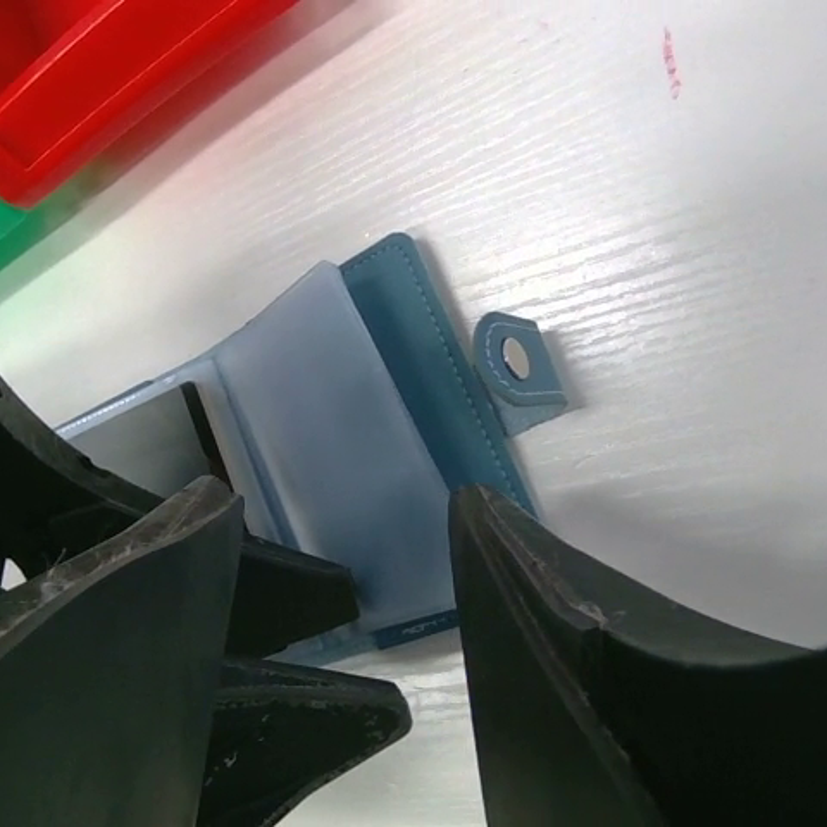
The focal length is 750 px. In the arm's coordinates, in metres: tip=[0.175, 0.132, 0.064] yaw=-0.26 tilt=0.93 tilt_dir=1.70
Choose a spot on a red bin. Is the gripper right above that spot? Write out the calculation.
Red bin: at (92, 68)
Spot straight below the gripper: (446, 470)
Error right in the image ≈ -0.089 m
Error up in the image ≈ 0.111 m
Image right, in the arm's axes = (cos(yaw), sin(yaw)) = (cos(-0.26), sin(-0.26)) = (0.966, -0.257)
Image up, in the arm's axes = (-sin(yaw), cos(yaw)) = (0.257, 0.966)
Move = error right * image right + error up * image up = -0.089 * (0.966, -0.257) + 0.111 * (0.257, 0.966) = (-0.057, 0.130) m
New position = tip + move = (0.175, 0.132) + (-0.057, 0.130) = (0.118, 0.262) m
Distance to move = sqrt((-0.057)^2 + 0.130^2) = 0.142 m
Lined up (within 0.02 m)? 0.142 >= 0.02, so no
